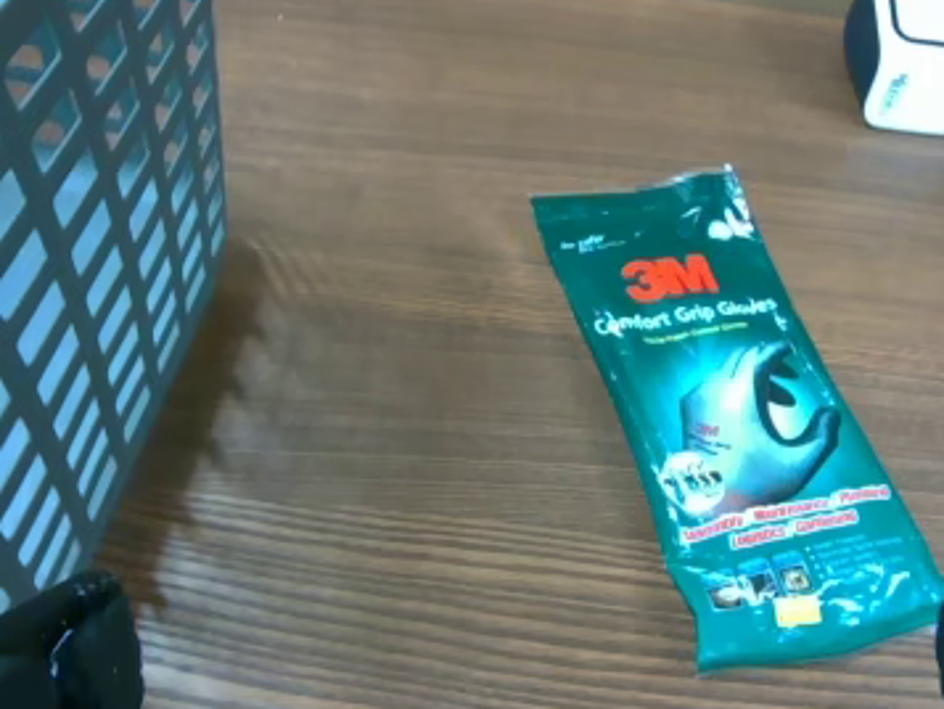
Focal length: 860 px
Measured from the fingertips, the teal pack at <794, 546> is 33.1 centimeters away.
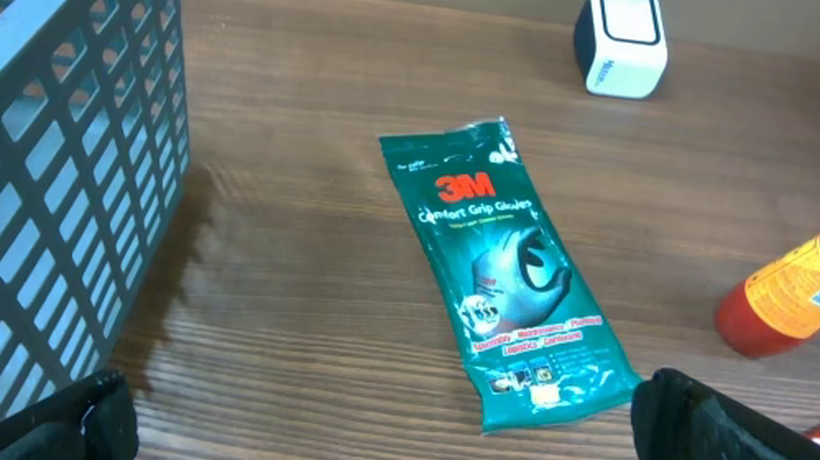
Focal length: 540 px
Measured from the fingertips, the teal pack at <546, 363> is 32.8 centimeters away.
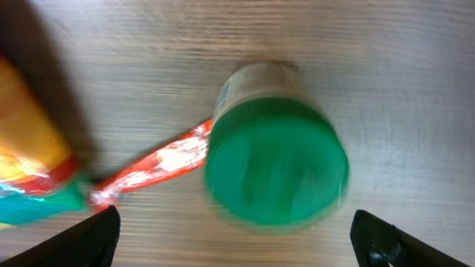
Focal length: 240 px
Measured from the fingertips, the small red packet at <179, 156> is 12.0 centimeters away.
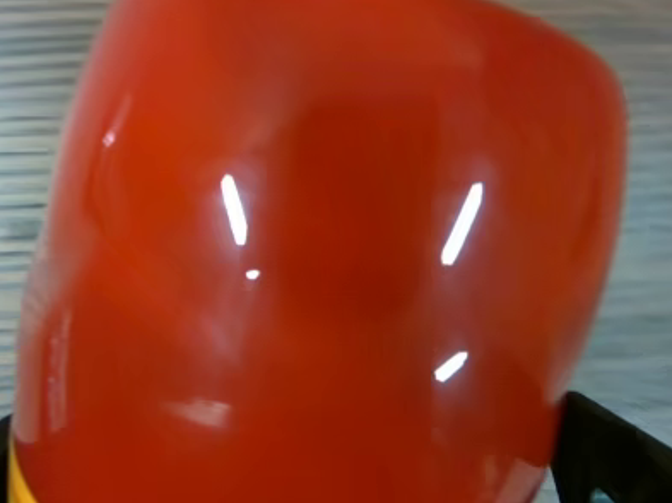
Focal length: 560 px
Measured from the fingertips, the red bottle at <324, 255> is 2.8 centimeters away.
